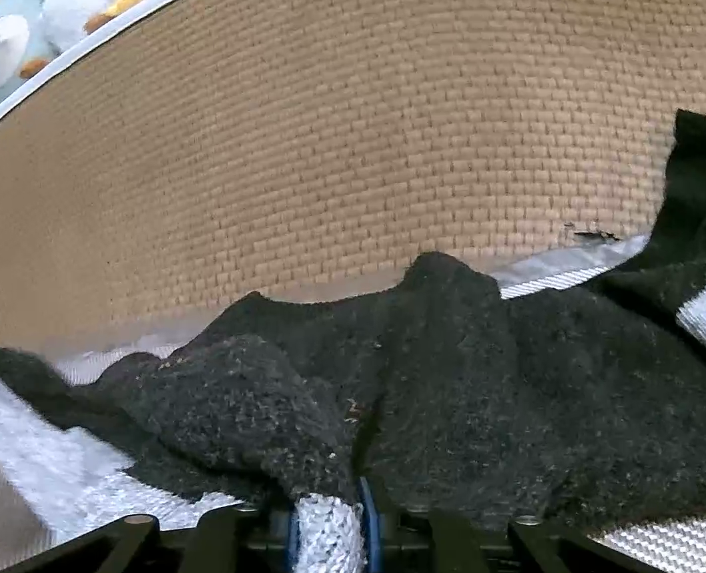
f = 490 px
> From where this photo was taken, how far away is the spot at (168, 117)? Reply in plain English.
In this image, the depth of the spot at (168, 117) is roughly 52.3 cm.
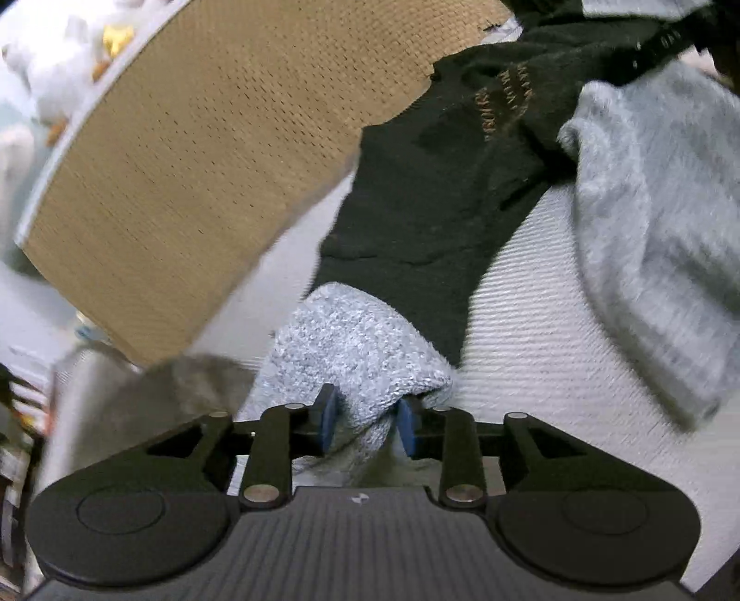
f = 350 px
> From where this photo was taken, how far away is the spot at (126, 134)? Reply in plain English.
In this image, the depth of the spot at (126, 134) is roughly 37.2 cm.
